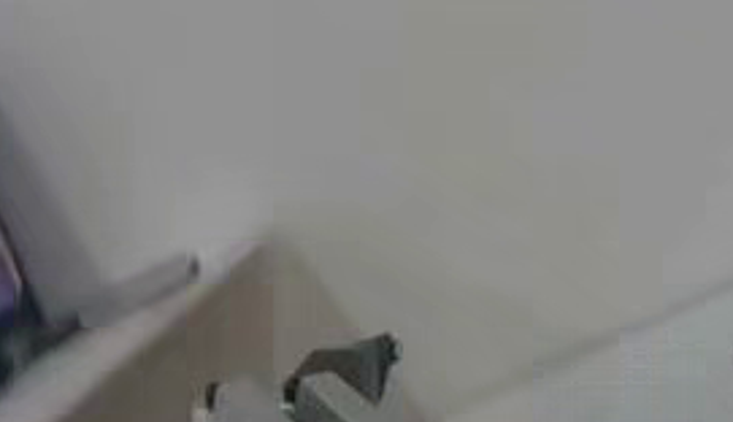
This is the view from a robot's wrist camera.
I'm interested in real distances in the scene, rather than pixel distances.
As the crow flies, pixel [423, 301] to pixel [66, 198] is 30.6 centimetres.
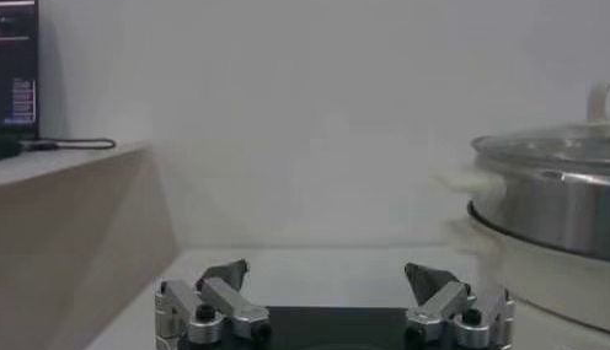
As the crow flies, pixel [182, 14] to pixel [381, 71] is 36.2 centimetres.
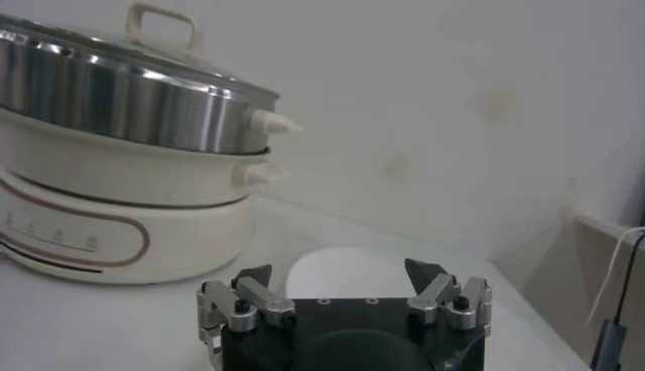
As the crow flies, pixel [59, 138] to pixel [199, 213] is 13.3 centimetres.
